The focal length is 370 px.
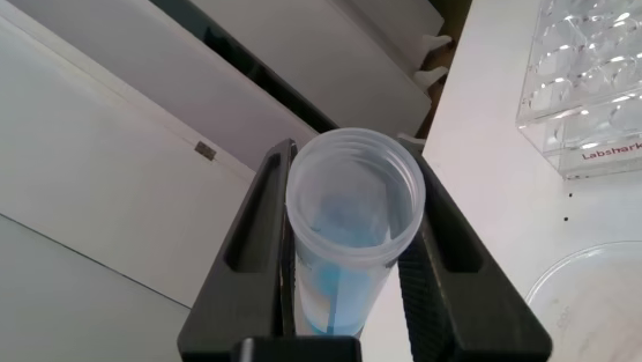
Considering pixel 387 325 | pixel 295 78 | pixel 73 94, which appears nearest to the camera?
pixel 387 325

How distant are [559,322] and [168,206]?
0.76 meters

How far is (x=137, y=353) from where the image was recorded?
0.90 m

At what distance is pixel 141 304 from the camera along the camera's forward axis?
919mm

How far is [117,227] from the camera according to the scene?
84.7cm

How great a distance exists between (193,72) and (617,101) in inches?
35.46

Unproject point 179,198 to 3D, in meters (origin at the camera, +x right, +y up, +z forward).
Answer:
(-0.315, -0.038, 0.818)

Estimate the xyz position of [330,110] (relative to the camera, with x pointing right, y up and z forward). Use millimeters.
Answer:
(39, 291, 1539)

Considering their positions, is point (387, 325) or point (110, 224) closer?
point (387, 325)

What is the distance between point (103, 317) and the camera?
0.87m

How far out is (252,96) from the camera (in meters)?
0.99

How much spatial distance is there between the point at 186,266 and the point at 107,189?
26.2 cm

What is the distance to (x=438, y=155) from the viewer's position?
0.45 metres

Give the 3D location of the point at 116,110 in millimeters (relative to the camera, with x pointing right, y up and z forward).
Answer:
(-405, 139, 714)

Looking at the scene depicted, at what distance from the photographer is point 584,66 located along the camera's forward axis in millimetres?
272

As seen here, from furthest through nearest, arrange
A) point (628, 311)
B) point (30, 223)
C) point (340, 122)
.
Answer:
1. point (340, 122)
2. point (30, 223)
3. point (628, 311)

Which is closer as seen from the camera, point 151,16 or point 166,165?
point 166,165

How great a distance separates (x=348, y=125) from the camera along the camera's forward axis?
1584mm

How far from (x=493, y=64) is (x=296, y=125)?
2.123 feet

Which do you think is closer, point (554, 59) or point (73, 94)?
point (554, 59)

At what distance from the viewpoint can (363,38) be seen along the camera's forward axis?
1592mm

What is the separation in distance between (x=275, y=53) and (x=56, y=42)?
83.6 cm

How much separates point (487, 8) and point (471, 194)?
33.8 centimetres
